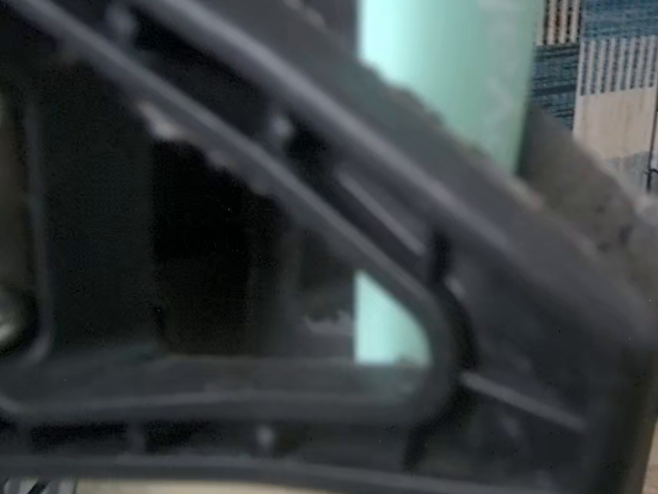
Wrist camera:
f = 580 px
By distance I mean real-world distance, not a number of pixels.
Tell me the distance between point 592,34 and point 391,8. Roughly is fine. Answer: 71 centimeters.
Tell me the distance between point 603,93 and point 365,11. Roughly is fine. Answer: 74 centimeters.
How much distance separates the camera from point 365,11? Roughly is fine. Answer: 6 centimeters.
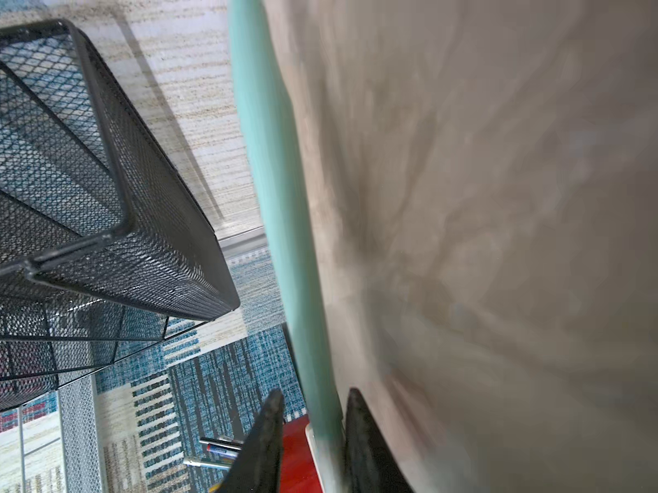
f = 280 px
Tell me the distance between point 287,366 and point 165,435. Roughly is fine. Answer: 22 centimeters.
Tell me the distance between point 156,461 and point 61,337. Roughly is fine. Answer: 24 centimeters.
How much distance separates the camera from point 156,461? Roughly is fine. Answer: 44 centimeters.
